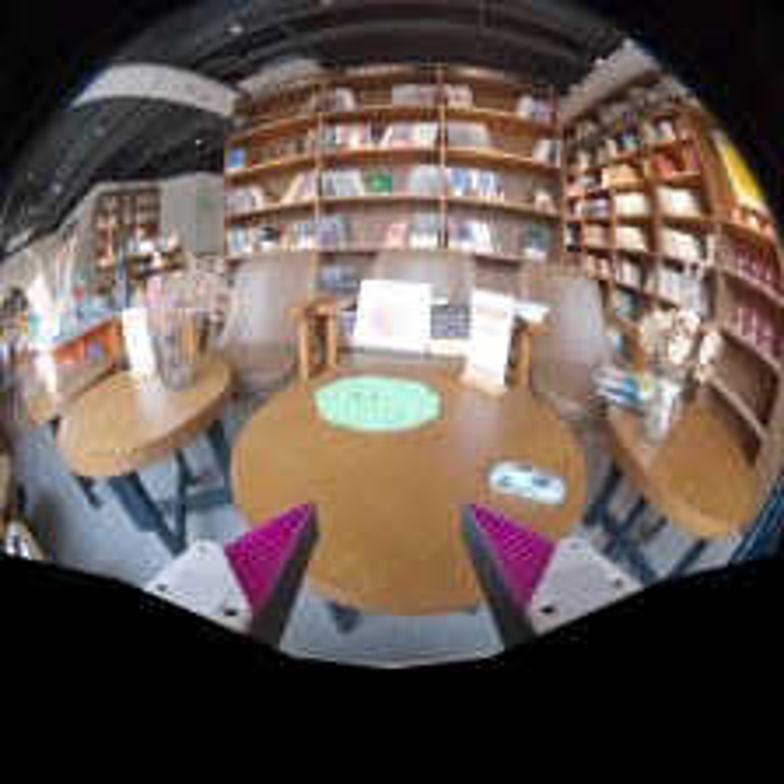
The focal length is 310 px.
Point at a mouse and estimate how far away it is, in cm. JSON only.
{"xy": [526, 481], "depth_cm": 39.5}
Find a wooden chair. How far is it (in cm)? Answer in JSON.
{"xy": [330, 337], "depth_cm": 111.8}
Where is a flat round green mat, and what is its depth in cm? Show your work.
Pixel: (379, 404)
Endpoints: (316, 404), (439, 404)
Apparent size = 439 - 316 = 123 px
True size ≈ 24.9 cm
Depth = focal length · true size / apparent size = 310 · 24.9 / 123 = 62.8 cm
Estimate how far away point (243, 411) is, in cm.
163.5
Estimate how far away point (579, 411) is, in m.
0.828
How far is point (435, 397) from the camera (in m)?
0.651
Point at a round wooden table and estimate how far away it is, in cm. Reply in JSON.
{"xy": [369, 491], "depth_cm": 40.1}
